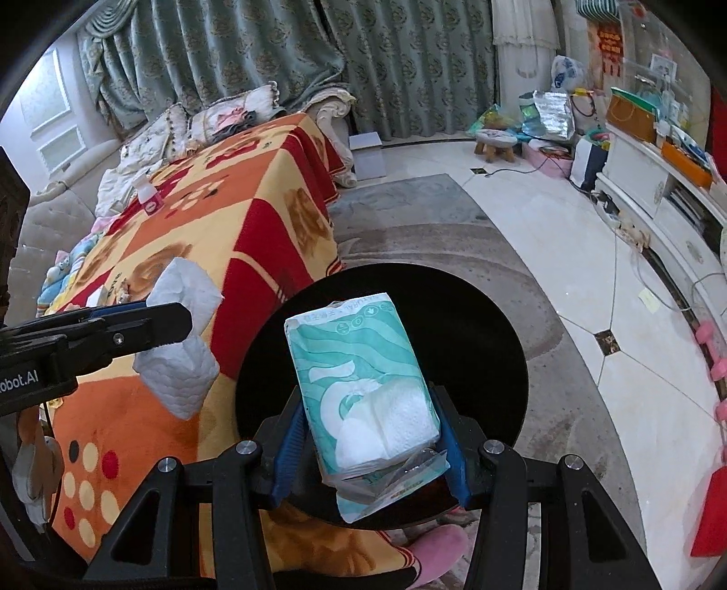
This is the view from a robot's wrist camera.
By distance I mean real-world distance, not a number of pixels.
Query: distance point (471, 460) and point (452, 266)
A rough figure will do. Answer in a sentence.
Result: The actual distance between point (471, 460) and point (452, 266) is close to 88 centimetres.
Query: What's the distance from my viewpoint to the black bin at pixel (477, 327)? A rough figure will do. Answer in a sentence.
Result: The black bin at pixel (477, 327) has a depth from the camera of 21 centimetres.
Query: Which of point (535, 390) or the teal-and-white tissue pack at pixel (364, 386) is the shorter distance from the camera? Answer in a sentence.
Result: Looking at point (535, 390) and the teal-and-white tissue pack at pixel (364, 386), what sits nearer the lens is the teal-and-white tissue pack at pixel (364, 386).
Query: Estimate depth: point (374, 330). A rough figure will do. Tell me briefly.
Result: Point (374, 330) is at a depth of 12 centimetres.
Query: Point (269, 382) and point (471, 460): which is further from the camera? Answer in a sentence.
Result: In this photo, of point (269, 382) and point (471, 460), the more distant one is point (269, 382).
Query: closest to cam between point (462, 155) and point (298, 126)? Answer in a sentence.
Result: Measured from the camera, the closer of point (462, 155) and point (298, 126) is point (298, 126).
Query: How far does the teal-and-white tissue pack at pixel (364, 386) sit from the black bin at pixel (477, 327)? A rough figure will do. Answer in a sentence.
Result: The 3D distance between the black bin at pixel (477, 327) and the teal-and-white tissue pack at pixel (364, 386) comes to 14 centimetres.
